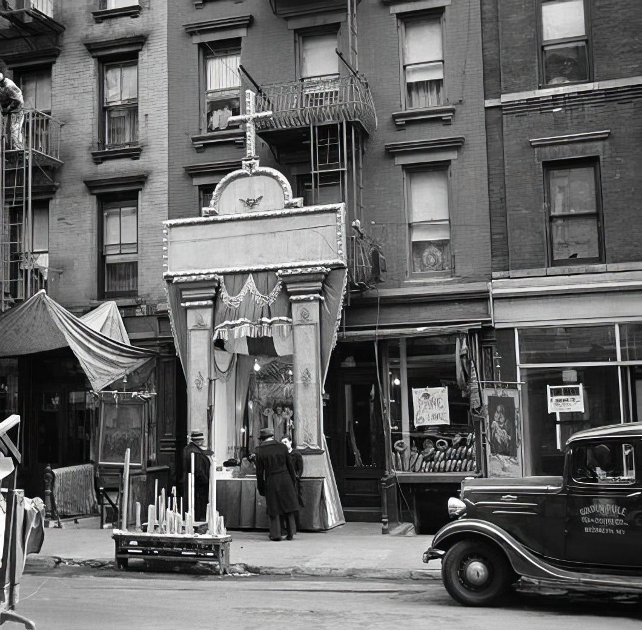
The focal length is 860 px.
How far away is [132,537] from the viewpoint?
11.9 metres

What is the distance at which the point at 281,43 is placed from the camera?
18.5 m

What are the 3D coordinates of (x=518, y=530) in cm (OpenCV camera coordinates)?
(209, 229, 909)

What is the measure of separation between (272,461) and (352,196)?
19.8ft

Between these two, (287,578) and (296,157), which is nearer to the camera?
(287,578)

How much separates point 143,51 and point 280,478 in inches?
422

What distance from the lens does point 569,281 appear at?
16.2m

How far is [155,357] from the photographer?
18000 millimetres

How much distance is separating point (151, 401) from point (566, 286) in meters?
8.86

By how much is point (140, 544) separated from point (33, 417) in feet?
28.7

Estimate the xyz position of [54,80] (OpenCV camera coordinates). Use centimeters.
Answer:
(-623, -548, 2008)

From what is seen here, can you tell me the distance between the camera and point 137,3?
1980 cm

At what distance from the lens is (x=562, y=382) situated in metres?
16.2

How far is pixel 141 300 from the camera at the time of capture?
742 inches

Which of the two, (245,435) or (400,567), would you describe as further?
(245,435)

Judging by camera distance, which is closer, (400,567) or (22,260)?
(400,567)

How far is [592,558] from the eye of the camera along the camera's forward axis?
344 inches

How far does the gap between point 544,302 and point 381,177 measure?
4.16 meters

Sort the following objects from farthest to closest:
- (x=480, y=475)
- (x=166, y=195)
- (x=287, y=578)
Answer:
(x=166, y=195) → (x=480, y=475) → (x=287, y=578)

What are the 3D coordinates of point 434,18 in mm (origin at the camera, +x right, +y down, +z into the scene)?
(2354, -6145, 17781)

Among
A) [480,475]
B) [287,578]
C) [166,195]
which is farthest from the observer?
[166,195]

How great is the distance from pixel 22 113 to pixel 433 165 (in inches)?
355

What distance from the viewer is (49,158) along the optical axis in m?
19.3
